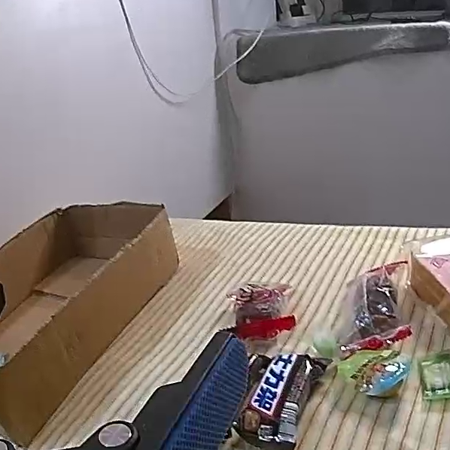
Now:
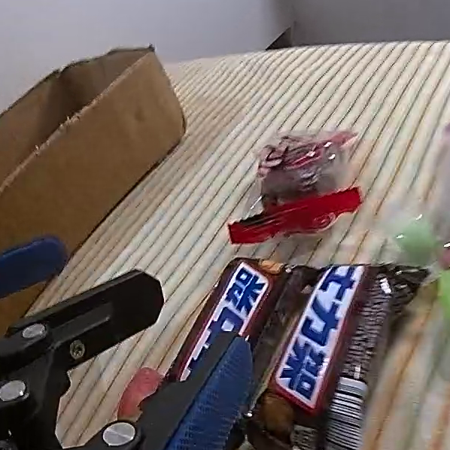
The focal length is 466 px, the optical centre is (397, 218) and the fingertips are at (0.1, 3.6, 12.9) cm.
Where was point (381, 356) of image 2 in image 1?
[306, 398]
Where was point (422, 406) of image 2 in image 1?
[327, 423]
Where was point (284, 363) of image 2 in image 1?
[255, 396]
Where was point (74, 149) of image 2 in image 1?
[120, 271]
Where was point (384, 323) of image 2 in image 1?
[307, 384]
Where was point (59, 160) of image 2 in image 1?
[109, 278]
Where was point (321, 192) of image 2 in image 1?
[273, 317]
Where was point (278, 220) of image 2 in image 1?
[246, 331]
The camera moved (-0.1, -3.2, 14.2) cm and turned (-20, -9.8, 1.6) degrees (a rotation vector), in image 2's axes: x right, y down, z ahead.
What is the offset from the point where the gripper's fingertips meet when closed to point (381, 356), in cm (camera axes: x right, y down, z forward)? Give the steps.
In image 1: (306, 398)
Lens distortion: too large to triangulate
Depth by eye ≈ 14.2 cm
Right of the camera ≈ -0.5 cm
Down from the camera ≈ 4.4 cm
From the fingertips = (right, down, depth) − fingertips = (-0.5, 4.4, 14.2) − (0.1, 3.6, 12.9) = (-0.6, 0.8, 1.3) cm
Would closing now pinch that exact spot? maybe
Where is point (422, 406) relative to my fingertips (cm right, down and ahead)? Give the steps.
In image 1: (327, 423)
Lens distortion: too large to triangulate
Depth by eye ≈ 13.5 cm
Right of the camera ≈ 0.8 cm
Down from the camera ≈ 5.8 cm
From the fingertips = (right, down, depth) − fingertips = (0.8, 5.8, 13.5) − (0.1, 3.6, 12.9) = (0.7, 2.2, 0.6) cm
Would closing now pinch that exact spot? no
